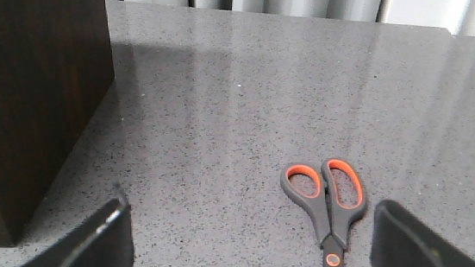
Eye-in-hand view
* **the scissors seen at (333, 217) depth value:** 36cm
* **the scissors seen at (333, 217) side relative to gripper (left/right):** right
